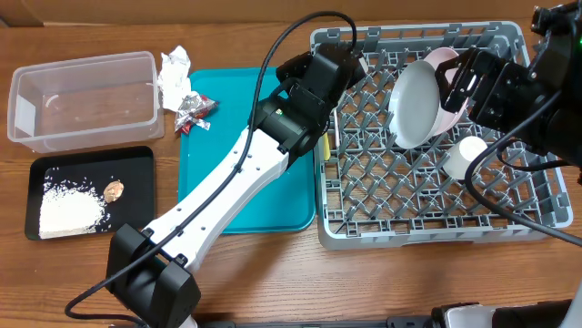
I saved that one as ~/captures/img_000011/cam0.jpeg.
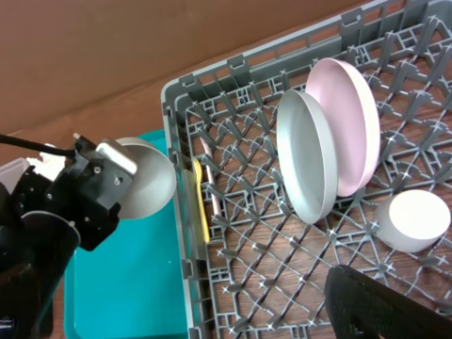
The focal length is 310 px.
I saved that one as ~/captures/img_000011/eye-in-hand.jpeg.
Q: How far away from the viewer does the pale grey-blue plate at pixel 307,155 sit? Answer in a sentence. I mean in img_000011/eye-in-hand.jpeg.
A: The pale grey-blue plate at pixel 307,155 sits about 0.435 metres away.
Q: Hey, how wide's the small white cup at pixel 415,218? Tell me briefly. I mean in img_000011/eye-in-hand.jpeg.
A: About 0.087 metres across.
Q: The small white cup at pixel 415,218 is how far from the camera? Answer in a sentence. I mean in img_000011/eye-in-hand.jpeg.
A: The camera is 0.348 metres from the small white cup at pixel 415,218.
